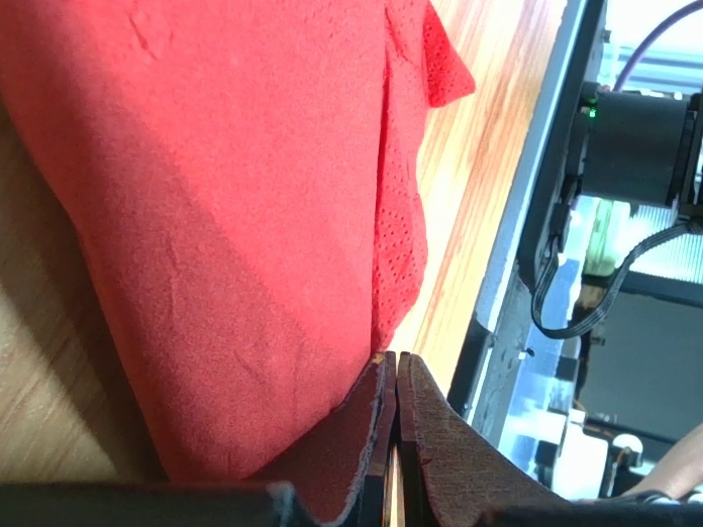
The photo places the point at (405,388) at a depth of 11.8 cm.
The point at (133,276) lies at roughly 6.9 cm from the camera.
In terms of distance to the camera, between the point at (316,152) and the point at (77,268) the larger belongs to the point at (316,152).
The point at (626,120) appears at a camera distance of 35.5 cm.
Seen from the camera, the point at (216,259) lies at a depth of 7.9 cm.
